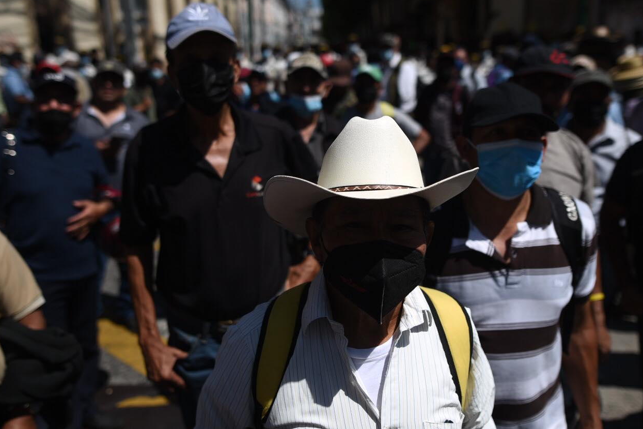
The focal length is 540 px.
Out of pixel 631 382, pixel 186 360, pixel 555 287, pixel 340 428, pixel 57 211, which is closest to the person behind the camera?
pixel 340 428

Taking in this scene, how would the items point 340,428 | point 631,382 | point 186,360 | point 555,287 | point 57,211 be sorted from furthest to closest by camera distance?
1. point 631,382
2. point 57,211
3. point 186,360
4. point 555,287
5. point 340,428

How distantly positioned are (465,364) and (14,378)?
5.63ft

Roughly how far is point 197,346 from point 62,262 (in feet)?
4.47

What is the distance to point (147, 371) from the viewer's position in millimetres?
2420

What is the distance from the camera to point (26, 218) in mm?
3175

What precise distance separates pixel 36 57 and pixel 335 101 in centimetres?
1128

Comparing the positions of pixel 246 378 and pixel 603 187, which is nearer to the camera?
pixel 246 378

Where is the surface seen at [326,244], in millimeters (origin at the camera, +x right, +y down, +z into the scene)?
(15, 84, 1525)

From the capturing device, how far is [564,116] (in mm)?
4202

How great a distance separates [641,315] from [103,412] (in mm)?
3403

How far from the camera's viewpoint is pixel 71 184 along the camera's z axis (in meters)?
3.31

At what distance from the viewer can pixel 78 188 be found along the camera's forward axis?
3.34 meters

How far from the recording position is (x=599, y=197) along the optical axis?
351cm

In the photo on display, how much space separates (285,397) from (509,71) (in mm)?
6273

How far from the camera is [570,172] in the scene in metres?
2.94

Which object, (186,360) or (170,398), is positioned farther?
(170,398)

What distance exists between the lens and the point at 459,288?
196cm

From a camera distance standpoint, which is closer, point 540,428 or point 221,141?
point 540,428

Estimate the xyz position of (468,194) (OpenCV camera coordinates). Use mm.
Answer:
(567, -78, 2083)

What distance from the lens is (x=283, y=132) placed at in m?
2.59

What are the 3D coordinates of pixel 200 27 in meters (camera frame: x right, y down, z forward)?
(-0.52, -0.80, 2.29)

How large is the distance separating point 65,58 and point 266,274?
499 inches
